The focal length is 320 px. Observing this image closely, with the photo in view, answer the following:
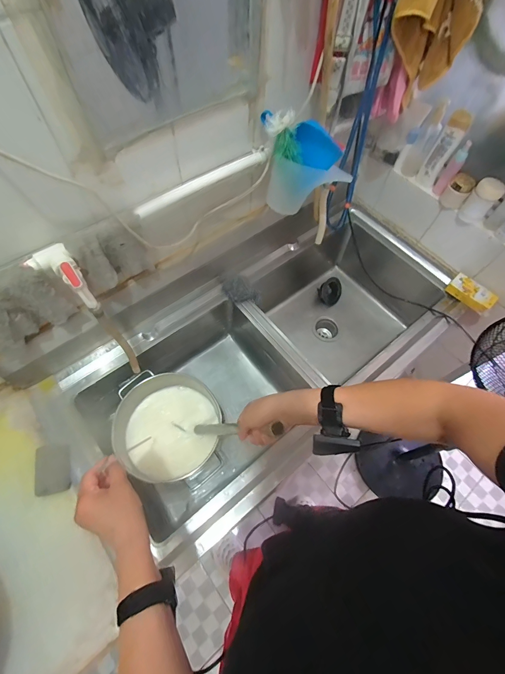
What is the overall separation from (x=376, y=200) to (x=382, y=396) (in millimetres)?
899

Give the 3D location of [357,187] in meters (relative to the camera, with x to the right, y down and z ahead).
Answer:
(0.373, -0.529, 1.120)

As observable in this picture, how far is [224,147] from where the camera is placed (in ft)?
2.391

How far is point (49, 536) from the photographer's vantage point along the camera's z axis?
641 millimetres

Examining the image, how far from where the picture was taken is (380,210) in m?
1.095

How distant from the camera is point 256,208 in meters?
0.894

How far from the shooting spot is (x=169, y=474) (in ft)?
2.598

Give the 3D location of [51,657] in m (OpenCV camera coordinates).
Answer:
(-0.361, 0.575, 0.566)

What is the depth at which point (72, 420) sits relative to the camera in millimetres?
794

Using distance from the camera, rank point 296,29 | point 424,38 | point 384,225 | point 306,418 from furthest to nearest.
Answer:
point 384,225 > point 424,38 > point 296,29 > point 306,418

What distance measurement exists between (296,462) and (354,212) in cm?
88.0

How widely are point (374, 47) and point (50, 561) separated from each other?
1.239m

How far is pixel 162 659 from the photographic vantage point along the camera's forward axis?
0.342 m

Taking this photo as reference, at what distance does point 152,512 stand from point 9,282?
1.911 feet

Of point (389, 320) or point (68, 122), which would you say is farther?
point (389, 320)

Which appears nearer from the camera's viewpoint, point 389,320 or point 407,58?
point 407,58

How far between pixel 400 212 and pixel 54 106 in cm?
98.0

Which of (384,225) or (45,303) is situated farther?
(384,225)

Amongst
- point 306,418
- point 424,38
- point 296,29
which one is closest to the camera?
point 306,418

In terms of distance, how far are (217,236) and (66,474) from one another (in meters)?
0.695

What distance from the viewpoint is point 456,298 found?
0.958 m

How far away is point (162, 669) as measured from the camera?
33.6 centimetres

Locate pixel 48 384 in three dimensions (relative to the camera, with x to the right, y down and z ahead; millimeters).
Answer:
(-519, 120, 801)
